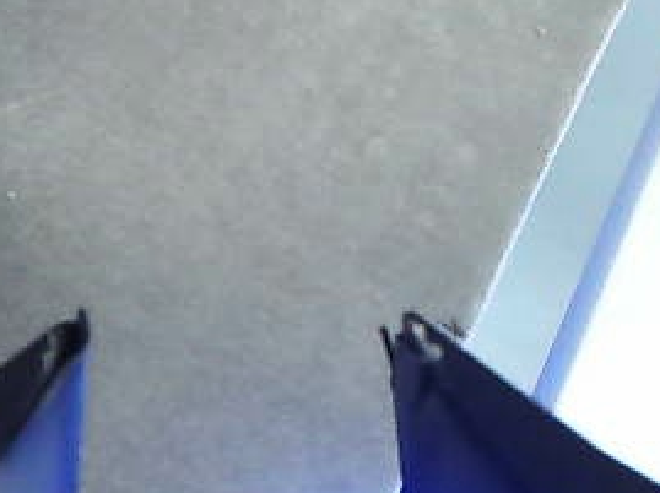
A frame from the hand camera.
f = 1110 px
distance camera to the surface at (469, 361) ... 4.3 in
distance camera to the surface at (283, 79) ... 15.3 in
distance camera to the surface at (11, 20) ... 14.1 in
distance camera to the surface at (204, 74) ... 14.9 in
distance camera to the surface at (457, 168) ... 15.9 in
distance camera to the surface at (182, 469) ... 13.6 in
